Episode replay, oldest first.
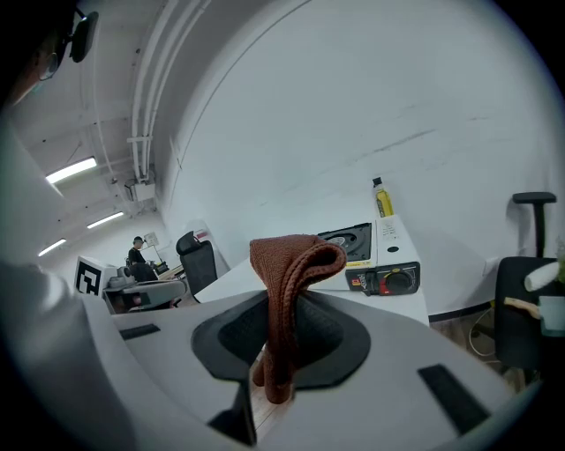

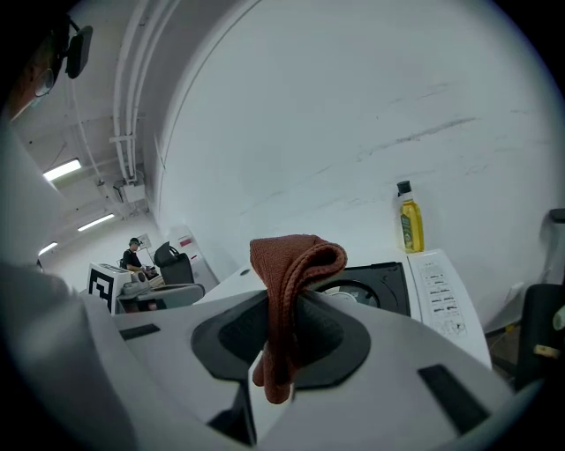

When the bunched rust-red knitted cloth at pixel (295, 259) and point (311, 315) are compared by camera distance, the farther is the bunched rust-red knitted cloth at pixel (295, 259).
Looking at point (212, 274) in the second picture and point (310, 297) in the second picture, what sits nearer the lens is point (310, 297) in the second picture.
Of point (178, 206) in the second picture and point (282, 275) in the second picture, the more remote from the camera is point (178, 206) in the second picture.
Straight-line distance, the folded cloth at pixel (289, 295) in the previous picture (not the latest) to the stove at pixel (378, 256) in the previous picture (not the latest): 0.233m.
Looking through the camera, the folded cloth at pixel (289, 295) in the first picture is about 0.083m away.
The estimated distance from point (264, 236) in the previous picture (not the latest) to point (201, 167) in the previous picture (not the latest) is 1.039m.
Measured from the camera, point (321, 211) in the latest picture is 0.467m away.
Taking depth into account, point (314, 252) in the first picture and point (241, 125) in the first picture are 1.031m apart.
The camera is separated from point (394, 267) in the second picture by 0.196m.
